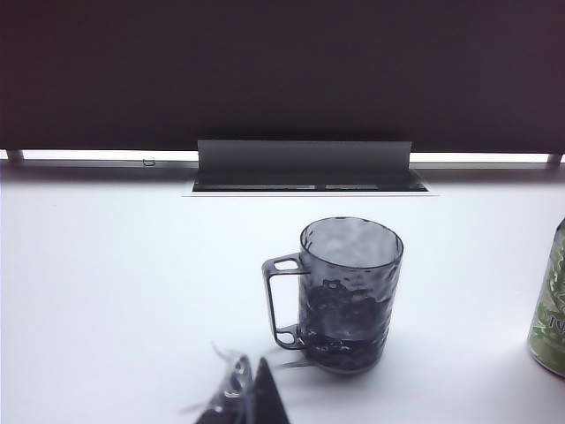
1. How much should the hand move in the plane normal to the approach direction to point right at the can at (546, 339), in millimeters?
206 to the right, 157 down
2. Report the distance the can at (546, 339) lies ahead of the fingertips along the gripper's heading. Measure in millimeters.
162
